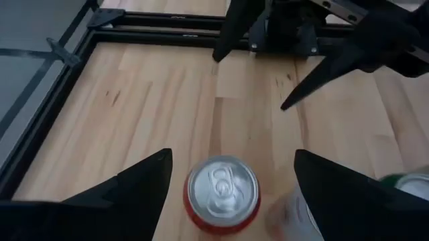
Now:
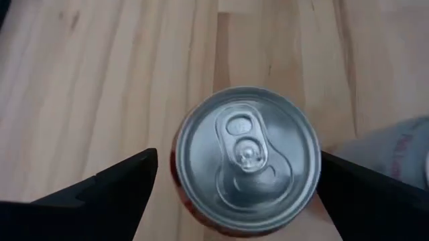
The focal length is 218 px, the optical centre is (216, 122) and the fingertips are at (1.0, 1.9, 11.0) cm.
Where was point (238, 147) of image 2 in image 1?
[218, 184]
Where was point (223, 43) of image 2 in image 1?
[218, 118]
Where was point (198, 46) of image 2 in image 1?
[200, 120]
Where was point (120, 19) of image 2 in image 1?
[148, 97]
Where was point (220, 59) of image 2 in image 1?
[215, 130]
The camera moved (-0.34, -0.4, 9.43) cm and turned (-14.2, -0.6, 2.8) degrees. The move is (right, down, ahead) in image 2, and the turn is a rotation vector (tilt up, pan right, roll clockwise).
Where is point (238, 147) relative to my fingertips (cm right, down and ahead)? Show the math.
Match in image 1: (218, 184)
Lens distortion: small
Without the rotation = (218, 184) rotated by (14.2, 0.6, -2.8) degrees = (222, 128)
Shift in y = 128 - 147 = -19 px
Pixels from centre = 128 - 122 = 6 px
Depth = (focal length * move down - pixels from centre * move ahead) / shift = (218 * (-0.4) - 6 * 9.43) / (-19) = (-87.2 - 56.58) / (-19) = -143.78 / (-19) = 7.6 cm
Right of the camera = (x - centre x) * depth / focal length = (238 - 216) * 7.6 / 218 = 0.8 cm
Down from the camera = (y - centre y) * depth / focal length = (147 - 122) * 7.6 / 218 = 0.9 cm
Offset = (right, down, depth) - fingertips = (0.8, 0.9, 7.6) - (1.0, 1.9, 11.0) = (-0.2, -1.0, -3.4) cm
If I closed now, would that point be between the fingertips? no
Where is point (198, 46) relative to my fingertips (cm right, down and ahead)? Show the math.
Match in image 1: (200, 120)
Lens distortion: small, but the point shifts too little to triangulate reliably
Depth by eye: about 23.7 cm
Right of the camera = (x - centre x) * depth / focal length = (198 - 216) * 23.7 / 218 = -2.0 cm
Down from the camera = (y - centre y) * depth / focal length = (46 - 122) * 23.7 / 218 = -8.3 cm
Offset = (right, down, depth) - fingertips = (-2.0, -8.3, 23.7) - (1.0, 1.9, 11.0) = (-3.0, -10.2, 12.7) cm
If I closed now, would that point be between the fingertips? no
